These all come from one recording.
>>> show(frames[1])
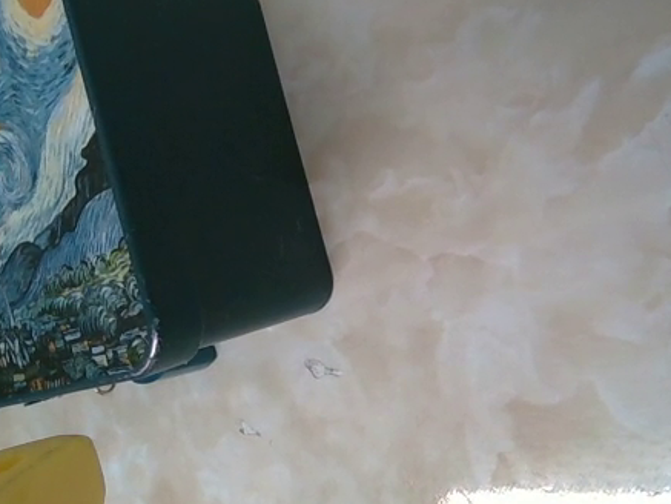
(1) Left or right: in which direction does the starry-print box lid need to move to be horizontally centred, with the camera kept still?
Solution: right
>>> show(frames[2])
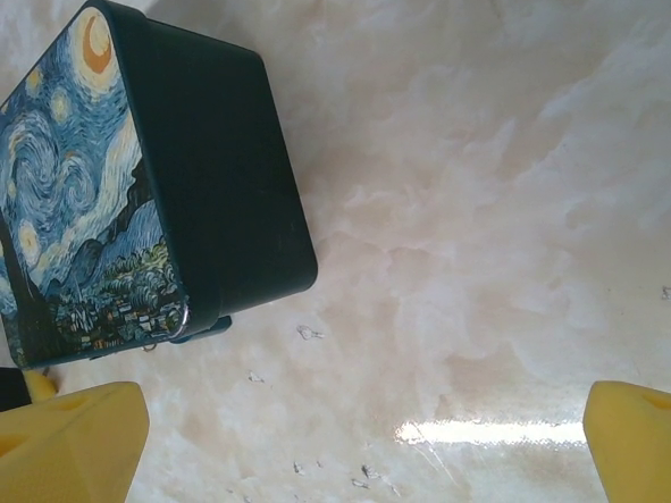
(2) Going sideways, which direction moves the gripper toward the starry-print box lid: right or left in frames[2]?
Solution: left
